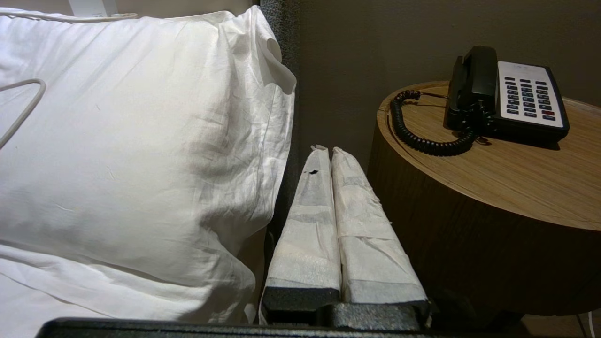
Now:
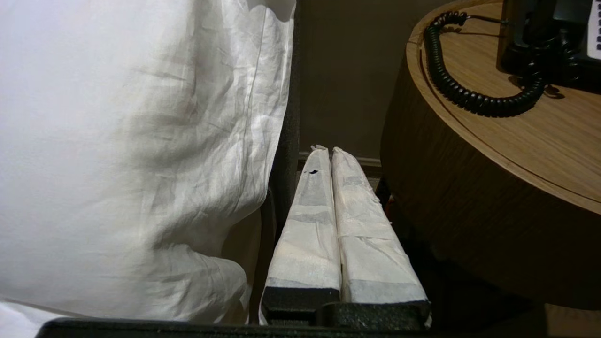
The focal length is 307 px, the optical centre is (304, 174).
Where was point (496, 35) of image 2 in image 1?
[443, 106]
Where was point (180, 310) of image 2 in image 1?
[212, 275]
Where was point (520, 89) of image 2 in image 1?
[458, 138]
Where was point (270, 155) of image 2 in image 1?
[276, 186]
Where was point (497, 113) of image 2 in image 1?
[443, 153]
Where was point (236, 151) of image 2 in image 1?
[252, 178]
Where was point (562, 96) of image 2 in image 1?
[490, 143]
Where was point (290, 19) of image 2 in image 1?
[292, 93]
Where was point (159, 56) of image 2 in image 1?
[207, 109]
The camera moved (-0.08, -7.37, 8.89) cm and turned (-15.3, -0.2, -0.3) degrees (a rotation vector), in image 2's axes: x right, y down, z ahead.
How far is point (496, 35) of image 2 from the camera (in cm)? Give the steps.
Same point in image 1: (443, 106)
Lens distortion: small
Corrected for the turn = (443, 106) rotated by (15.3, 0.2, 0.3) degrees = (459, 13)
Shift in x = 459 - 496 = -37 px
Pixels from centre = 459 - 304 = 155 px
Depth = (focal length · move right - pixels from centre · move ahead) / shift = (307 · (-0.08) - 155 · 8.89) / (-37) = (-24.56 - 1377.95) / (-37) = -1402.51 / (-37) = 37.9 cm
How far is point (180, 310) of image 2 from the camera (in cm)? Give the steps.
Same point in image 1: (212, 275)
Lens distortion: small
Corrected for the turn = (212, 275) rotated by (15.3, 0.2, 0.3) degrees = (217, 189)
Shift in y = 189 - 310 = -121 px
Pixels from centre = 189 - 174 = 15 px
Depth = (focal length · move down - pixels from centre · move ahead) / shift = (307 · (-7.37) - 15 · 8.89) / (-121) = (-2262.59 - 133.35) / (-121) = -2395.94 / (-121) = 19.8 cm
